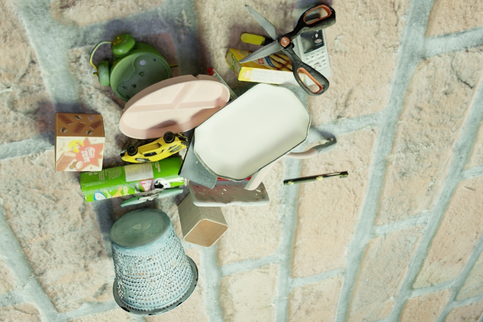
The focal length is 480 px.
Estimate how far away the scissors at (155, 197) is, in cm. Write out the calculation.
Opposite edges: (120, 204), (183, 189)
Real span across the view ~ 15.3 cm
Span in pixels = sqrt((183 - 120)**2 + (204 - 189)**2) = 65 px
Depth = focal length * real span / span in pixels = 480 * 15.3 / 65 = 113.0 cm
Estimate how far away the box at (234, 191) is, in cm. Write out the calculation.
Opposite edges: (190, 194), (266, 191)
Real span across the view ~ 18.4 cm
Span in pixels = sqrt((266 - 190)**2 + (194 - 191)**2) = 76 px
Depth = focal length * real span / span in pixels = 480 * 18.4 / 76 = 116.2 cm
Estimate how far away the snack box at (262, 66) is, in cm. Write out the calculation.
Opposite edges: (227, 63), (292, 71)
Real span across the view ~ 13.1 cm
Span in pixels = sqrt((292 - 227)**2 + (71 - 63)**2) = 65 px
Depth = focal length * real span / span in pixels = 480 * 13.1 / 65 = 96.7 cm
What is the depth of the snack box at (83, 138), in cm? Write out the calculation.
Opposite edges: (79, 113), (79, 171)
Real span across the view ~ 12.0 cm
Span in pixels = 171 - 113 = 58 px
Depth = focal length * real span / span in pixels = 480 * 12.0 / 58 = 99.3 cm
